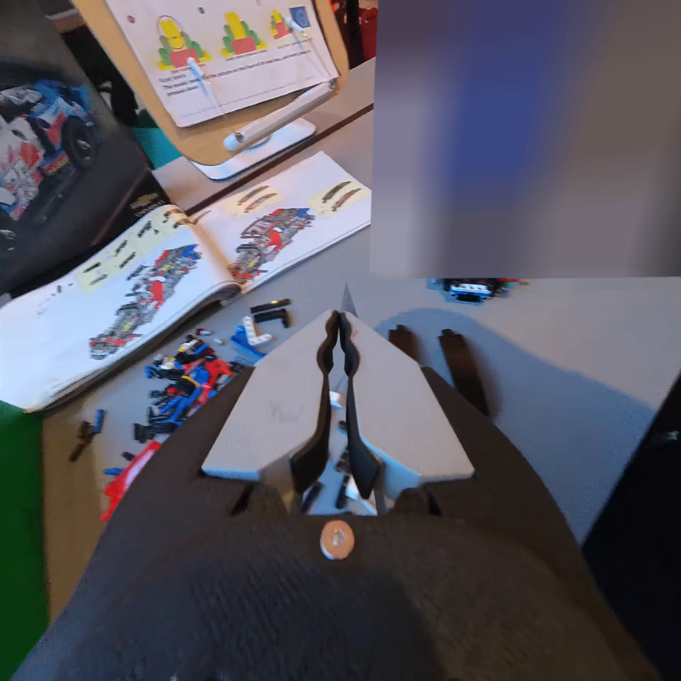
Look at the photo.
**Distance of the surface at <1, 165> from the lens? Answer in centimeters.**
32.6

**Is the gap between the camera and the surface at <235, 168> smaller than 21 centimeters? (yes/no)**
no

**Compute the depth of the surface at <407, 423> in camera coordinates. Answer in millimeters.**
76

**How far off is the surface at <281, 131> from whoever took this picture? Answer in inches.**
21.4

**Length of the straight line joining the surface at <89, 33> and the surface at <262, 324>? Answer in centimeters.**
161.2

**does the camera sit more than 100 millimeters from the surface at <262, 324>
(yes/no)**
yes

